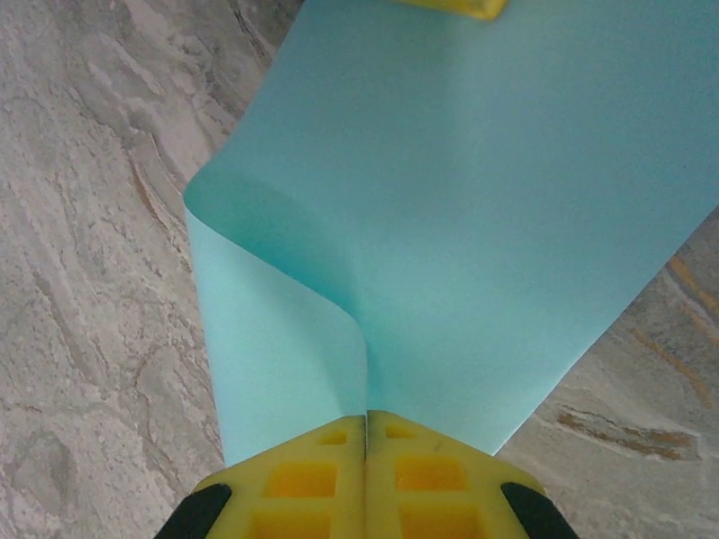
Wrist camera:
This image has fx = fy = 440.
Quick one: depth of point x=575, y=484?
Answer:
8.9 cm or so.
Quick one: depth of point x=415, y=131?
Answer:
9.3 cm or so.
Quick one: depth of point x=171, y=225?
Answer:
12.8 cm or so.
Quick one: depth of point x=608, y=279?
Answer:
8.3 cm or so.
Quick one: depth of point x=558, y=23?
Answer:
8.1 cm or so.
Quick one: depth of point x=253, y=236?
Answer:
11.0 cm or so.
